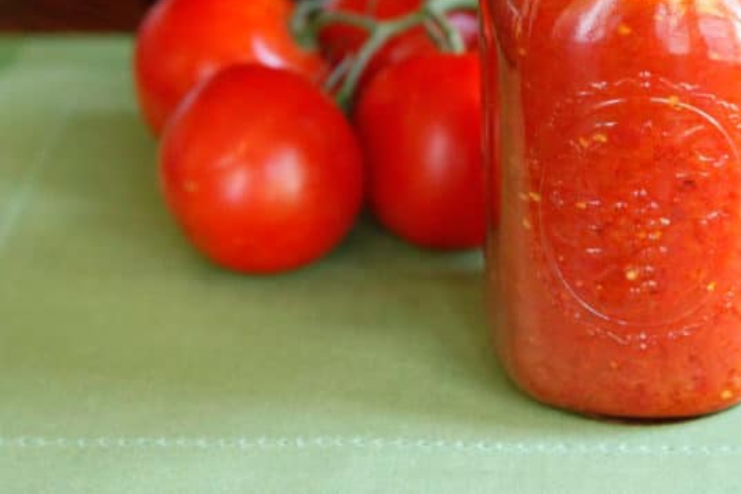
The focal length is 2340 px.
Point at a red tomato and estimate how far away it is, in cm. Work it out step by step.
Pixel: (261, 169)
Edge pixels: (203, 83), (322, 254)
Size in the image = √((322 − 203)² + (254 − 83)²) = 208 px
True size ≈ 6.9 cm
Distance from the camera = focal length × true size / size in the image = 2340 × 6.9 / 208 = 77.6 cm
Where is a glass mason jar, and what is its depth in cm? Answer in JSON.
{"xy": [647, 90], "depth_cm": 65.7}
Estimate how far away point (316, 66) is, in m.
0.863
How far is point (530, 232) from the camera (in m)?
0.694
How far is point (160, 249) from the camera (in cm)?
81.3
